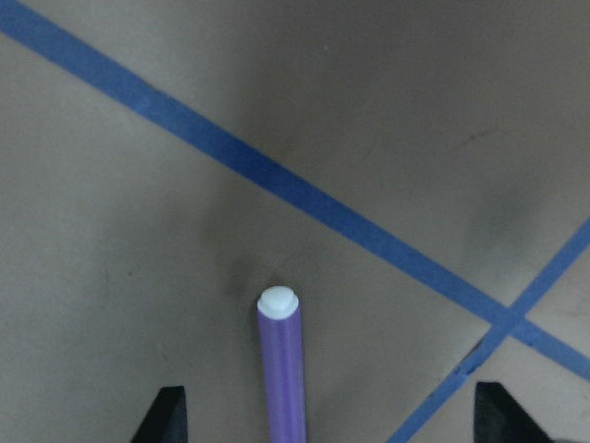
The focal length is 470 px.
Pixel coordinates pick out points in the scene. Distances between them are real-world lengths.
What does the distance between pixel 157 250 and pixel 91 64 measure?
63 millimetres

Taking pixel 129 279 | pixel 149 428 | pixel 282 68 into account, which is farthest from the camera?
pixel 129 279

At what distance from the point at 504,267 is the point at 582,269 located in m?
0.037

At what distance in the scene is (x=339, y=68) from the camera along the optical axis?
14.9cm

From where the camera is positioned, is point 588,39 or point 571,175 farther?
point 571,175

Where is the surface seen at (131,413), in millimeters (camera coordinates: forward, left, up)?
(191, 66, -78)

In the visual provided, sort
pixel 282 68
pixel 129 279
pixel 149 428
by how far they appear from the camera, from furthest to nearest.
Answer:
pixel 129 279, pixel 282 68, pixel 149 428

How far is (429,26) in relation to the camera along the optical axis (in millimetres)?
148

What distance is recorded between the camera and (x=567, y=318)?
0.686 feet

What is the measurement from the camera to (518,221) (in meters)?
0.184

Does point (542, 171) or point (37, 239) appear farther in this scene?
point (542, 171)

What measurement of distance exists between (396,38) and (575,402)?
201mm

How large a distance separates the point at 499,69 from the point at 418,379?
0.432 ft

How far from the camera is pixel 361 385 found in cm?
20.5

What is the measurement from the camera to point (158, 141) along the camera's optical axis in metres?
0.149

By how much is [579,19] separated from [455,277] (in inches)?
3.91

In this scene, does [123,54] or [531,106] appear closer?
[123,54]

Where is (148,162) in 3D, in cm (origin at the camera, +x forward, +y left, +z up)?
(15.1, 4.7, 1.9)

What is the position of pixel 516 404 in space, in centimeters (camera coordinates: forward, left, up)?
(12.8, -6.0, -5.0)

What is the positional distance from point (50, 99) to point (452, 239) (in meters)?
0.146

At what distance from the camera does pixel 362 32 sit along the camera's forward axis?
0.145 metres

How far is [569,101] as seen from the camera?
16.6 cm

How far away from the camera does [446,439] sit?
0.229 metres
